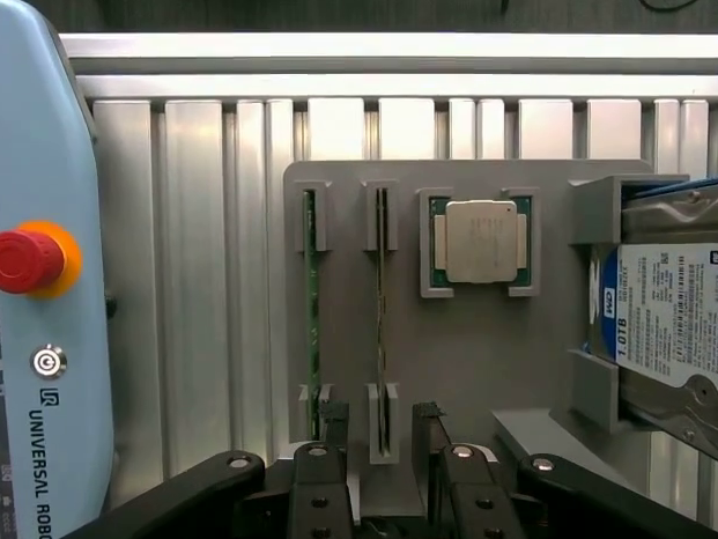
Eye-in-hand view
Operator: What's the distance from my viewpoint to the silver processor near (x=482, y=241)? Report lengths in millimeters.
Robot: 239 millimeters.
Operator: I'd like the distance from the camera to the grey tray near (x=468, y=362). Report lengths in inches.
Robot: 10.0 inches.
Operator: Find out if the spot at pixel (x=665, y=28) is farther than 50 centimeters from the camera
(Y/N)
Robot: Y.
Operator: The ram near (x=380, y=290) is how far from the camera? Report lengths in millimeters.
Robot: 237 millimeters.
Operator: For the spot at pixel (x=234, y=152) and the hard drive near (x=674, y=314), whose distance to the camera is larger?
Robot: The spot at pixel (x=234, y=152).
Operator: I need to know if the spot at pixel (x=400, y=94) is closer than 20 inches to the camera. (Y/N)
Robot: Y.
